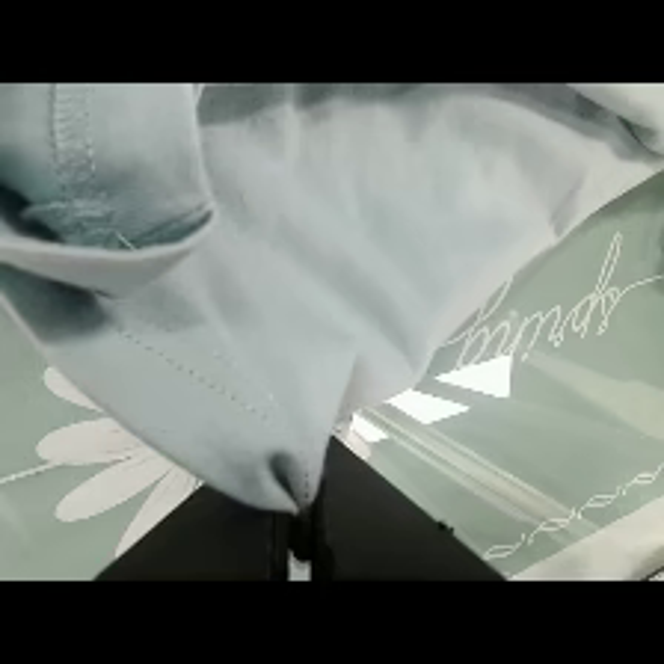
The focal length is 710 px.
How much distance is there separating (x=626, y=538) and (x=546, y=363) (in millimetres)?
141

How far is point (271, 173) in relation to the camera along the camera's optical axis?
20.4 cm

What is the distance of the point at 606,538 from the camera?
0.369 meters

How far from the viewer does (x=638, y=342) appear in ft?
1.099

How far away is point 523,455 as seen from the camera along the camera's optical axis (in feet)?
1.026

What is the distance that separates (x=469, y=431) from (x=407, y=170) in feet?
0.377

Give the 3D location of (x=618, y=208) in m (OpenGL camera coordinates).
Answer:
(0.129, 0.056, -0.297)

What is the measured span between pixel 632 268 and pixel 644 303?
23 mm

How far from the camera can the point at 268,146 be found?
0.202m

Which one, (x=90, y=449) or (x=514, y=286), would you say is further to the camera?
(x=514, y=286)

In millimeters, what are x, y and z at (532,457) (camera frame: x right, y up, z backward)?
(99, -51, -317)

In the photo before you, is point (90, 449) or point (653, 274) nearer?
point (90, 449)

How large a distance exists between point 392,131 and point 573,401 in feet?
0.537

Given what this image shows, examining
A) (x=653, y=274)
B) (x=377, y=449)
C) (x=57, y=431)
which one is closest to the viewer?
(x=57, y=431)

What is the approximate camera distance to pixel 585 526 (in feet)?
1.169

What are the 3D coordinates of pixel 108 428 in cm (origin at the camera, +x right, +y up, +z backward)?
(-5.8, -2.4, -20.5)

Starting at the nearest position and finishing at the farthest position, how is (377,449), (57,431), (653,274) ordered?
(57,431) < (377,449) < (653,274)

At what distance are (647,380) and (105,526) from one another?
0.266 meters

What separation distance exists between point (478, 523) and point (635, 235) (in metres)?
0.143

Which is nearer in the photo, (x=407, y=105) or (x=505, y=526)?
(x=407, y=105)

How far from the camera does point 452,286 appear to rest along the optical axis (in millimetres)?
243

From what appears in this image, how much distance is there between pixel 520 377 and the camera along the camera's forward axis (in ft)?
0.972

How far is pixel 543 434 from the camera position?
0.317 metres
